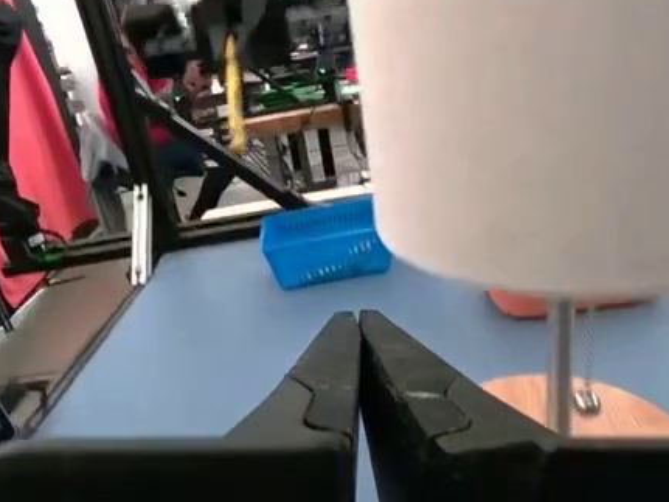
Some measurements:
How far does the surface at (x=106, y=254) lie from the point of view of this shot? (in metres)
Answer: 0.77
Please report the distance between the lens and the surface at (x=326, y=289). (in metres)
Answer: 0.57
Distance, the surface at (x=89, y=205) to the surface at (x=106, y=254)? (in metres)
Answer: 2.91
How far is the surface at (x=447, y=347) from me, looking through this camera? (in metres)
Answer: 0.43
Estimate the distance that separates the surface at (x=283, y=241) and the surface at (x=540, y=16). (in metres)
Answer: 0.52
Estimate the camera's range to the surface at (x=89, y=205). (in metres)
Answer: 3.36
